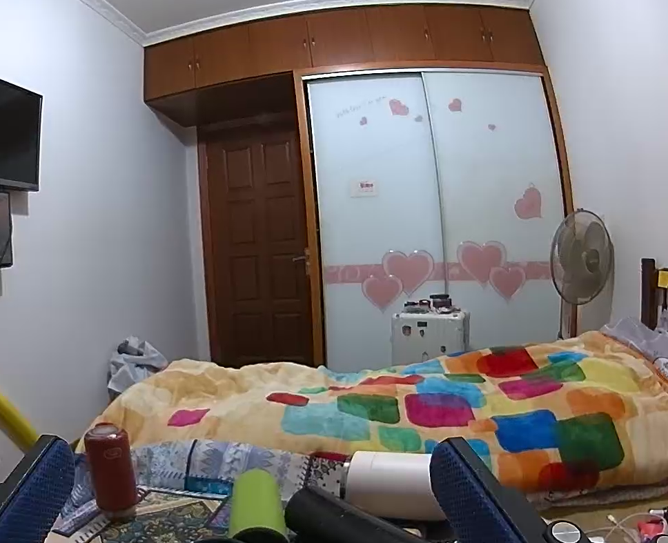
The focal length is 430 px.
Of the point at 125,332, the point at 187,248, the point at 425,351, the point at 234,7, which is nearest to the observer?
the point at 425,351

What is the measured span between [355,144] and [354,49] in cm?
60.9

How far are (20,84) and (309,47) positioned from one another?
1634 millimetres

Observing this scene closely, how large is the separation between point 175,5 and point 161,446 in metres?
2.517

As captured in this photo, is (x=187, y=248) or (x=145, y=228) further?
(x=187, y=248)

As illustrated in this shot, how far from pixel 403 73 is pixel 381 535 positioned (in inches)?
97.23

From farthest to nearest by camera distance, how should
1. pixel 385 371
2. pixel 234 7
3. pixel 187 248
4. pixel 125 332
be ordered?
pixel 187 248
pixel 234 7
pixel 125 332
pixel 385 371

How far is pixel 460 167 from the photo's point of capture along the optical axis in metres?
2.301

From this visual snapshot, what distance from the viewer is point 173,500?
1.672 feet

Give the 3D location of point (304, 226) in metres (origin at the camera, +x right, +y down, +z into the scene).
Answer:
(-0.201, -0.314, 2.989)

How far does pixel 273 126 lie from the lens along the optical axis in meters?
3.026

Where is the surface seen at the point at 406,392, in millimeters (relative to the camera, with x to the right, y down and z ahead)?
(183, 289, 1008)

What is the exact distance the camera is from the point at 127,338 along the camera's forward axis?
1.938m

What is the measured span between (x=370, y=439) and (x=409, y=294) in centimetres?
159.8

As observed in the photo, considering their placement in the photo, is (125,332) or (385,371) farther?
(125,332)

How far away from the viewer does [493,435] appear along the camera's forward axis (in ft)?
2.668

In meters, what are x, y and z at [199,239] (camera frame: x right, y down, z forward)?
(-0.999, -0.250, 3.087)

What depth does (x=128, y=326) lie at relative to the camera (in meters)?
2.145

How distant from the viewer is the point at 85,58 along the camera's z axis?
181.3 centimetres

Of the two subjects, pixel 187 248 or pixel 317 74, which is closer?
pixel 317 74

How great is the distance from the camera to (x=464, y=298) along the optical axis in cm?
229.3

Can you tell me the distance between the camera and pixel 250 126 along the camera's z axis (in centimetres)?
304.8

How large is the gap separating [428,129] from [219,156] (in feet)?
5.224
